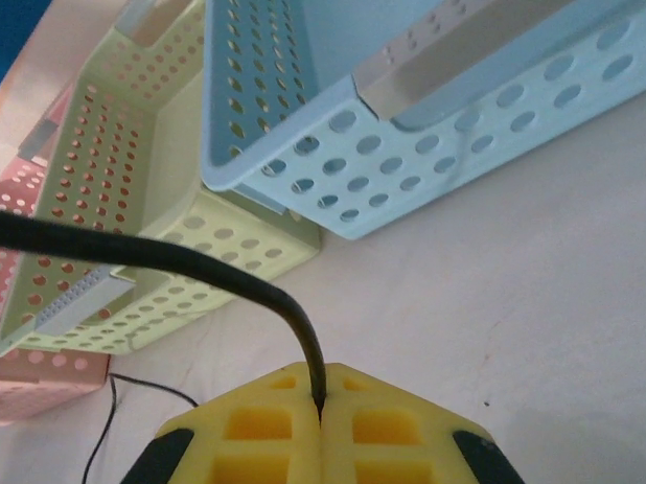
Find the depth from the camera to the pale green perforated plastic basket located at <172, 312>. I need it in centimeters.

23.8 centimetres.

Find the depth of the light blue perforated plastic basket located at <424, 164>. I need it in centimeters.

15.0 centimetres.

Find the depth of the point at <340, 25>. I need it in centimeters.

26.8 centimetres.

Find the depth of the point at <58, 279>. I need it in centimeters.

28.9 centimetres.

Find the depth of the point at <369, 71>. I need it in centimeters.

10.5 centimetres.

